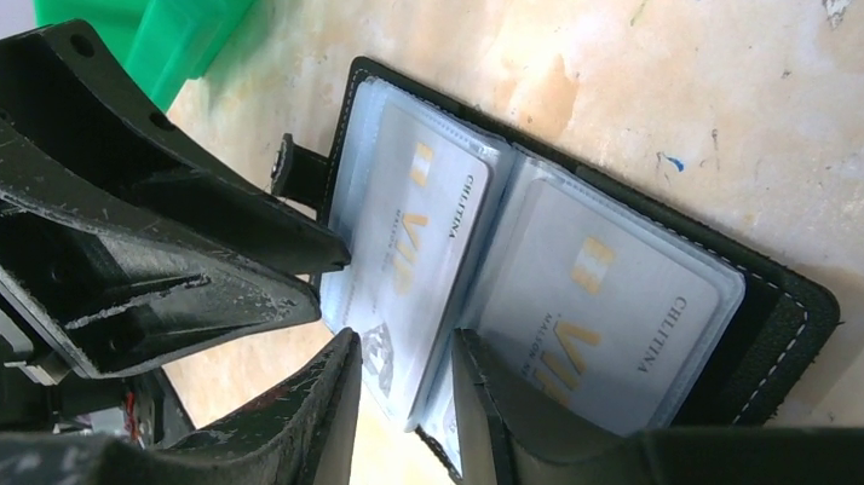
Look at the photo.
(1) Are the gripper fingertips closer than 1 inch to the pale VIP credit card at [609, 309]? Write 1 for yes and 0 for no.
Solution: 0
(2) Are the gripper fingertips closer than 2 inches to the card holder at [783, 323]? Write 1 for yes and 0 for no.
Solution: 0
